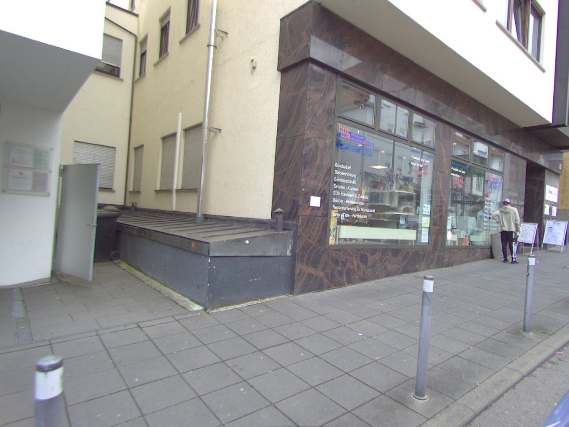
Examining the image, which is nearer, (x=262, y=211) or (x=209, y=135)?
(x=262, y=211)

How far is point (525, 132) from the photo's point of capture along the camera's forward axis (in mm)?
10868

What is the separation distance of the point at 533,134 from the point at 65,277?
13.5 meters

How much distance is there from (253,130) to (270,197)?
1382 millimetres

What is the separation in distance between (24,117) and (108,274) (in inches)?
112

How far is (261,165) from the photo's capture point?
6.36 meters

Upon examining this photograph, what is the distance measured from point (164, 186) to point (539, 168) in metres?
13.2

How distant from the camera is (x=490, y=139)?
30.8 ft

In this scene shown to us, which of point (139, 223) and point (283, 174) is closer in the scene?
point (283, 174)

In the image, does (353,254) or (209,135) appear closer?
(353,254)

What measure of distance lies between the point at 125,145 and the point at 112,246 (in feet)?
21.8

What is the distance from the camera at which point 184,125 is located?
9330 millimetres

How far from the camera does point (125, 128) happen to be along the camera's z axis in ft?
44.5

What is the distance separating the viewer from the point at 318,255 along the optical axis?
5695 mm

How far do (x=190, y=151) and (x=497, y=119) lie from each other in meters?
8.29

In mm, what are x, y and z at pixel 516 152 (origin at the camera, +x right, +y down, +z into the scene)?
(7087, -1807, 10458)

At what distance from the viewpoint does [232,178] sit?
283 inches

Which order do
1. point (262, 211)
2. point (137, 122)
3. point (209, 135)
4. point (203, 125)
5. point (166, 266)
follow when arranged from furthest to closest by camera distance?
point (137, 122), point (209, 135), point (203, 125), point (262, 211), point (166, 266)

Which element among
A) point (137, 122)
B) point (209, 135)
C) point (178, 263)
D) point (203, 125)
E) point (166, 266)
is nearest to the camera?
point (178, 263)

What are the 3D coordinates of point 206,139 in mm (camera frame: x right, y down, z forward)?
(-1705, -1554, 7774)

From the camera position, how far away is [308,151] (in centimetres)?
547

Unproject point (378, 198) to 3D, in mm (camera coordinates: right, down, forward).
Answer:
(2384, -376, 8835)

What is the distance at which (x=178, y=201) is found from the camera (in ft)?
30.7
